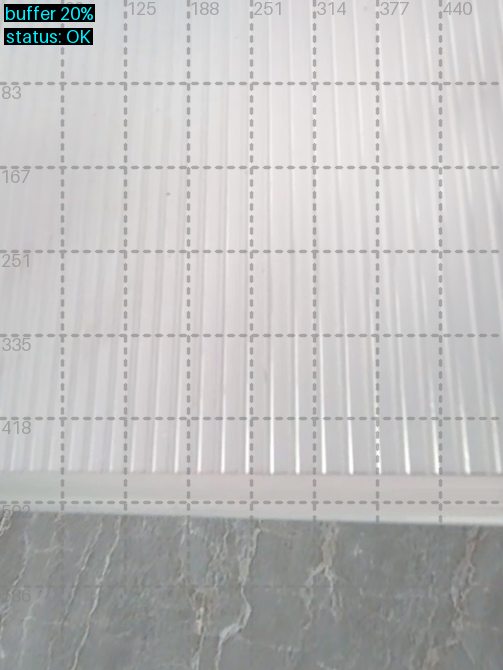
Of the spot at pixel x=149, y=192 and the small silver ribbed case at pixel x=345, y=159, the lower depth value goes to the small silver ribbed case at pixel x=345, y=159.
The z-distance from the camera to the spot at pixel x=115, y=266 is 7.6 inches.
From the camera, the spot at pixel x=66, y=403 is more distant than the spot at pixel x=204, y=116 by 1.6 inches.
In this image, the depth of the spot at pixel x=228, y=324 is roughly 6.9 inches.
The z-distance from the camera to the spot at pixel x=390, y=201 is 5.7 inches.
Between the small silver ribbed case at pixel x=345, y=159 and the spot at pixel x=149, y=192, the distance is 2.5 inches.
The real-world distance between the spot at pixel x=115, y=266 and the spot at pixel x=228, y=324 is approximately 1.6 inches.
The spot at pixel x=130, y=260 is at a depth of 7.4 inches.
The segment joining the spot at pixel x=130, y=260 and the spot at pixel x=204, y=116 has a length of 1.9 inches.
